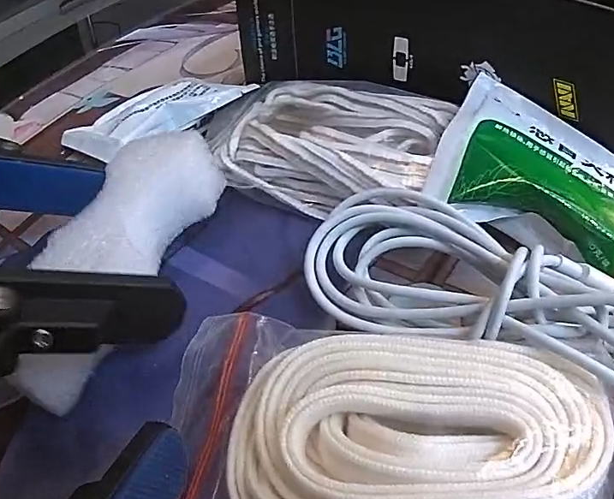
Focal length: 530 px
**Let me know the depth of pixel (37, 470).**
Approximately 124 mm

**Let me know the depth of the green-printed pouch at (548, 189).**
Approximately 144 mm

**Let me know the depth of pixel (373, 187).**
Approximately 159 mm

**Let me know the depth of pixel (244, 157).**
Approximately 183 mm

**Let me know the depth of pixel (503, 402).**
Approximately 98 mm

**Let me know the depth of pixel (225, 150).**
Approximately 186 mm

